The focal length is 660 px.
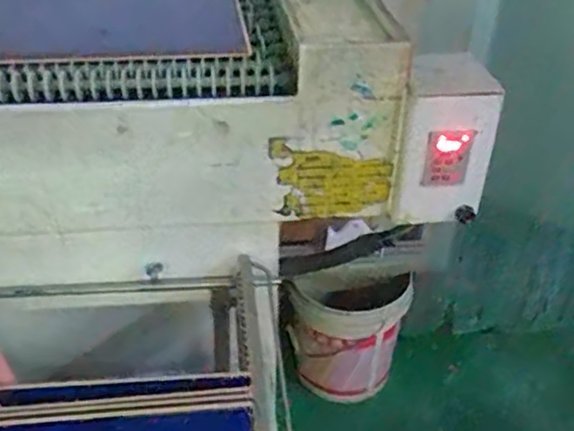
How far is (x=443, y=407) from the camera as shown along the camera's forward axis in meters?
1.80

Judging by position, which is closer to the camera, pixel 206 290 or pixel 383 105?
pixel 383 105

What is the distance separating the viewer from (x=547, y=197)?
1756mm

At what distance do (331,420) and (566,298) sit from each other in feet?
2.32

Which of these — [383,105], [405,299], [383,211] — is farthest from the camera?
[405,299]

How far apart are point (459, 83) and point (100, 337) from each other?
674 mm

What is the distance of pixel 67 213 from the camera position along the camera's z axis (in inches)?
35.44

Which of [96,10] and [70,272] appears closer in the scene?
[70,272]

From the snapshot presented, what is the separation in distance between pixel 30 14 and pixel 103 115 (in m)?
0.61

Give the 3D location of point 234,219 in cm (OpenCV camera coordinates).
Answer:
(-7.6, 0.6, 94.9)

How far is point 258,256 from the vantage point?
97.6 centimetres

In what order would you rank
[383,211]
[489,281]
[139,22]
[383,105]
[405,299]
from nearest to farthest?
[383,105]
[383,211]
[139,22]
[405,299]
[489,281]

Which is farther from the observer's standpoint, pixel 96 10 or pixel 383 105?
pixel 96 10

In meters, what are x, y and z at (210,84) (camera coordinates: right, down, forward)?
(-0.106, -0.184, 0.920)

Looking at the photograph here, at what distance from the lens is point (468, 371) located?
182.7 centimetres

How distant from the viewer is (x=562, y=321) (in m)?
1.71

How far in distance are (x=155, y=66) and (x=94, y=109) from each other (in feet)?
0.50

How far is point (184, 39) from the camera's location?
1.27 m

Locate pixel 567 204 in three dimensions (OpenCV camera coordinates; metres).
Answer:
(0.733, -0.030, 1.709)

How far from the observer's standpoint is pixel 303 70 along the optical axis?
0.85 meters

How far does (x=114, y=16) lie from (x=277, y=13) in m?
0.37

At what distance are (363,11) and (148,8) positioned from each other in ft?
1.63

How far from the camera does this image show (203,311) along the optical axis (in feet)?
3.40
